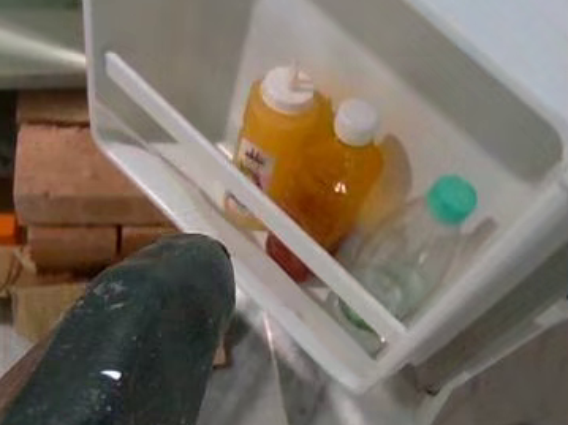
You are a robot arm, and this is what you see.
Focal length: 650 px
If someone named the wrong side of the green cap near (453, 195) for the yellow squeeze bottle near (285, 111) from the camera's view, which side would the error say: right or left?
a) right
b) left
a)
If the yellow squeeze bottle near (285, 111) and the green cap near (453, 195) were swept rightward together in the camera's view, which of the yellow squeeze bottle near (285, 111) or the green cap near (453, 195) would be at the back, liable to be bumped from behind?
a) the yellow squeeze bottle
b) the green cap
a)
